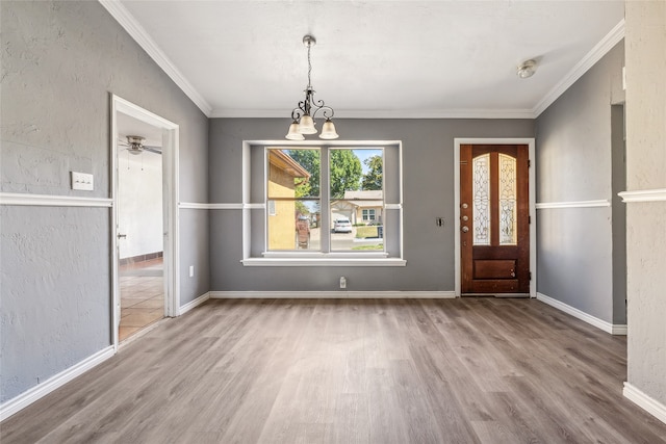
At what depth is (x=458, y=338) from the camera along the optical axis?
2.75 metres

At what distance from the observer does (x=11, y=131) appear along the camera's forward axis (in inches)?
68.5

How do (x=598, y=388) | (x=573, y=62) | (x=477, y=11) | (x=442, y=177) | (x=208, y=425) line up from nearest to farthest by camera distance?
(x=208, y=425), (x=598, y=388), (x=477, y=11), (x=573, y=62), (x=442, y=177)

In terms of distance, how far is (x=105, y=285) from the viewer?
2.39 meters

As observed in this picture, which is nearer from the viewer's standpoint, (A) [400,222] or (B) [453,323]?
(B) [453,323]

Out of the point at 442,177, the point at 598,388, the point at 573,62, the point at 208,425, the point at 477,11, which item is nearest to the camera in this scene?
the point at 208,425

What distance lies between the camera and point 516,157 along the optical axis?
4086mm

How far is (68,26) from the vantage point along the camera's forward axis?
2.07 meters

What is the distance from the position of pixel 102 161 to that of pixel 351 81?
2.44m

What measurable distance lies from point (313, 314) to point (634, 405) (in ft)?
8.35

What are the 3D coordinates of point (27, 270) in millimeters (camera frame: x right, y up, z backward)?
(-1794, -287, -1832)

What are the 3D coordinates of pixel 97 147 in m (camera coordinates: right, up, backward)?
(-1.76, 0.56, -2.33)

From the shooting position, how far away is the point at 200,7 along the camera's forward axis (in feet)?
7.93

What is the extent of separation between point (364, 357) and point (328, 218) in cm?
229

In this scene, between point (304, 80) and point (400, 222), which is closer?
point (304, 80)

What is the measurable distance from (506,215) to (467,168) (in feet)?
2.61

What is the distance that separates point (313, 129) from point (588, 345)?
9.55 ft

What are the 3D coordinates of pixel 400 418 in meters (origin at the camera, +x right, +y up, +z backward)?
(0.36, -1.05, -1.66)

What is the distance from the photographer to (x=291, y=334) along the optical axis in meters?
2.87

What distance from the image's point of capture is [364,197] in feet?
14.4

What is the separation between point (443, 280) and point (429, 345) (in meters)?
1.64

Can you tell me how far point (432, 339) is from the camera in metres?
2.73

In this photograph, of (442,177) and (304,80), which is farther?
(442,177)
